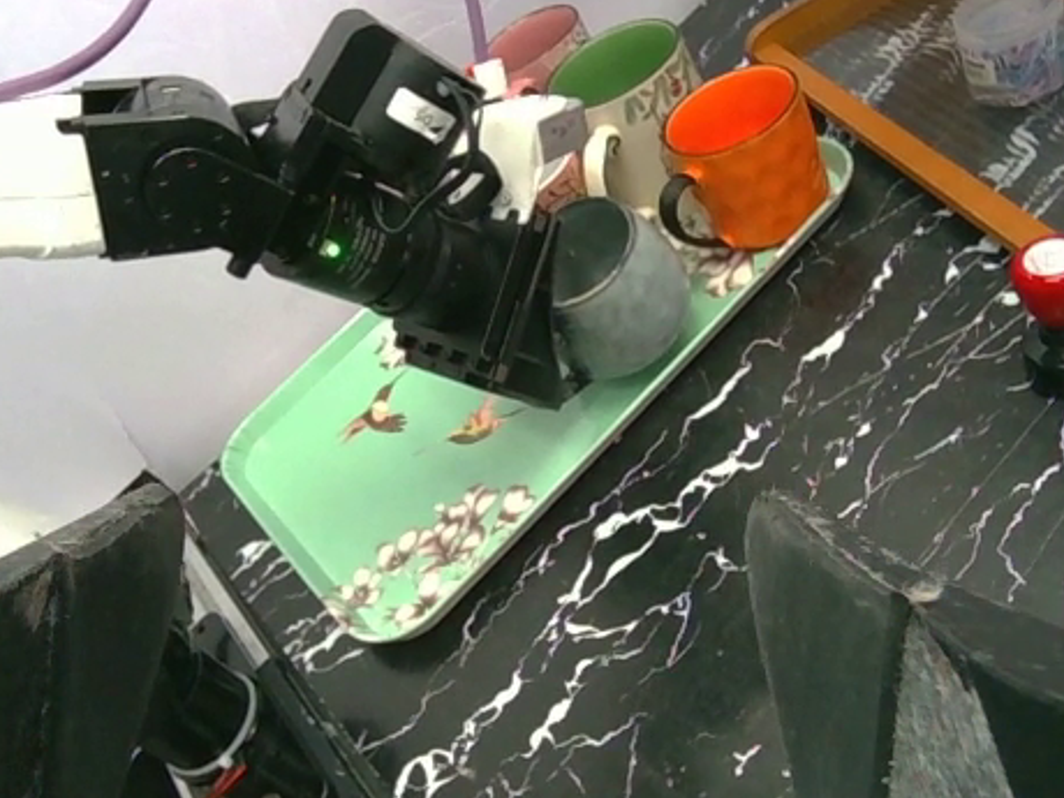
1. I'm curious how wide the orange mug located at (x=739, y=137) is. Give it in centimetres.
9.5
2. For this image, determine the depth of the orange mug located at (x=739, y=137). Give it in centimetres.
63.1
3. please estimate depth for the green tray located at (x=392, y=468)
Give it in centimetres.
69.0
